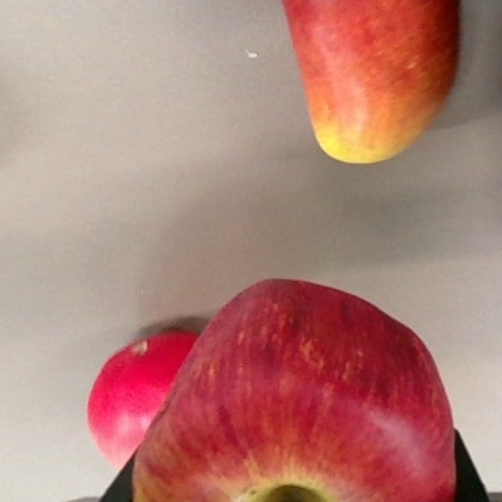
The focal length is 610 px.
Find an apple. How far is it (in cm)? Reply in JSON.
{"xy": [295, 463], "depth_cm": 11.3}
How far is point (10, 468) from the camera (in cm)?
41.7
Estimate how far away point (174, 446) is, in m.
0.115
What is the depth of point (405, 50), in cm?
20.3
